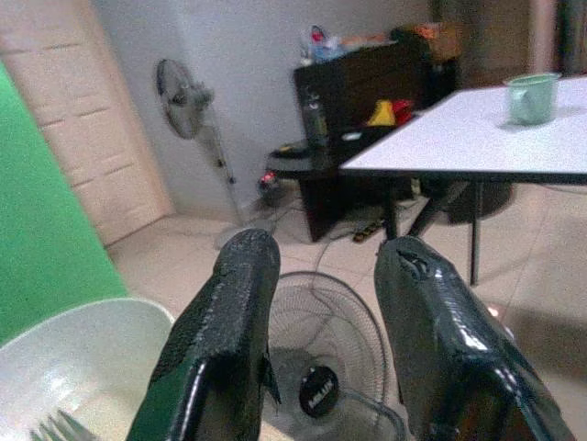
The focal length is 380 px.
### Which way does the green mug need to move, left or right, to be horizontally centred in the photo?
Left.

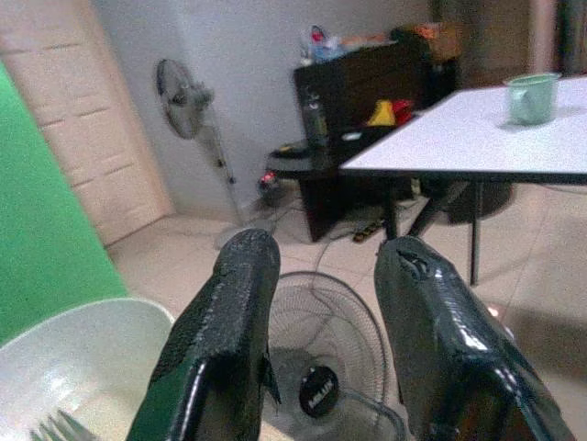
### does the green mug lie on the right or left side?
Right.

